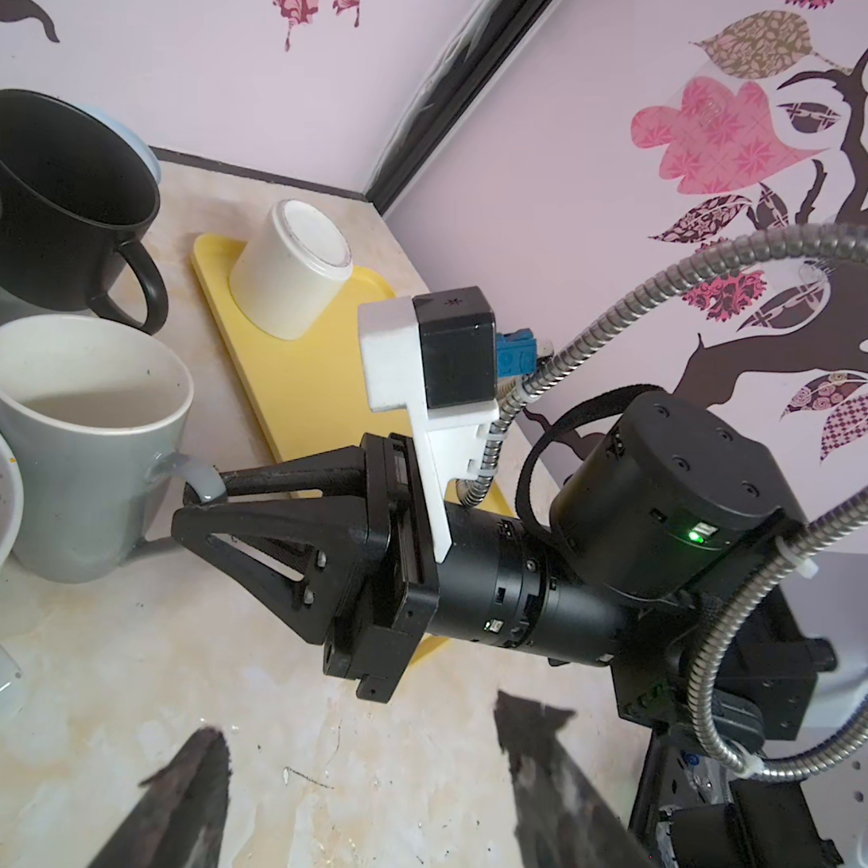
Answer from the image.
### Suppose the white container seen at <294, 266> gets bumped rightward in the photo. Does that move it toward the centre? Return JSON.
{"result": "yes"}

### If I flick the white container seen at <294, 266> sideways toward whichever left-or-right border of the image is closest, does it go left or right? Return JSON.
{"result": "left"}

